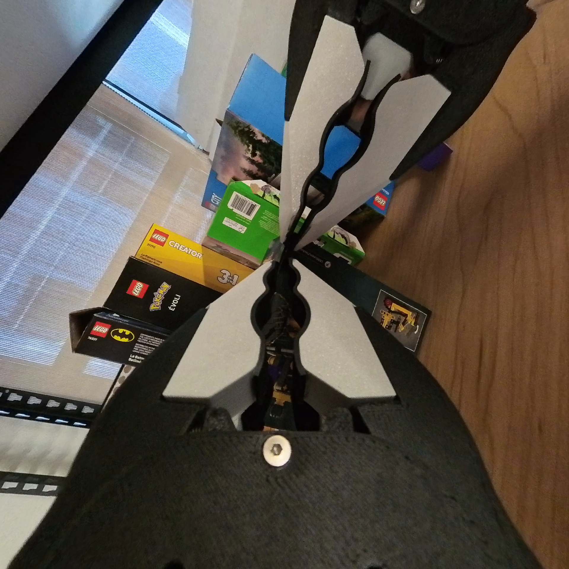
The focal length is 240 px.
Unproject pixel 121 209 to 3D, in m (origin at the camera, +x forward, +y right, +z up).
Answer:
(0.592, -0.406, 0.187)

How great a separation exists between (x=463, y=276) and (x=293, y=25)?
195 mm

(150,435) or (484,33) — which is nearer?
(150,435)

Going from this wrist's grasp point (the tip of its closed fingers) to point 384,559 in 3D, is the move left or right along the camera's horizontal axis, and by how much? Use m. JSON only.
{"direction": "right", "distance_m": 0.016}

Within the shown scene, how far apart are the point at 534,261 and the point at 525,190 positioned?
0.061 metres

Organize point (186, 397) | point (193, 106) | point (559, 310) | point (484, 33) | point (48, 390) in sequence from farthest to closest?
point (193, 106) → point (48, 390) → point (559, 310) → point (484, 33) → point (186, 397)

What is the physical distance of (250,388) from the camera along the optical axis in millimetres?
71

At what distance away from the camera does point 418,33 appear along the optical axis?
100 mm

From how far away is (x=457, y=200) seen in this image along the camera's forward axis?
0.735 feet

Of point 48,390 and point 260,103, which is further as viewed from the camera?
point 48,390

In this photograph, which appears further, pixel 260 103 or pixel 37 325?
pixel 37 325

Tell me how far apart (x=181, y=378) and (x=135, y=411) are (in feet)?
0.042

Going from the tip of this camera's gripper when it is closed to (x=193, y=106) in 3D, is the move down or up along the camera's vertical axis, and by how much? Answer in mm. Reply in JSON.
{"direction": "up", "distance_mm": 401}

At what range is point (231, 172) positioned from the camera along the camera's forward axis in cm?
32.6

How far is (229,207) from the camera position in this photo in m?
0.273

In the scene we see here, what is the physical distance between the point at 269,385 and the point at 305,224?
10.2cm

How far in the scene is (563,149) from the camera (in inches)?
6.51

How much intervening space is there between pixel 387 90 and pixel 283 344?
0.142 m

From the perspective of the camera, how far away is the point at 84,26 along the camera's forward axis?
52.6cm

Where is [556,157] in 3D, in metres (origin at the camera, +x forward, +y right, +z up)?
(0.167, 0.190, 0.089)

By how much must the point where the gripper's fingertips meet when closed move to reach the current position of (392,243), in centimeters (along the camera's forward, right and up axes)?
(12.6, 12.7, 3.4)

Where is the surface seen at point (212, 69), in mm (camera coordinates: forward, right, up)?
(488, -148, 439)

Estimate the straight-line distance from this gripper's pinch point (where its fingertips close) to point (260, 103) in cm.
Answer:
19.8

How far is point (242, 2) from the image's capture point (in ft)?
1.301

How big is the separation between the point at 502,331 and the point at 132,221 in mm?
713

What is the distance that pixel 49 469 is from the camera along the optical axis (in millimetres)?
463

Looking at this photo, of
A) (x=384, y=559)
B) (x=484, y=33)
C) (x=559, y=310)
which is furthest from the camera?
(x=559, y=310)
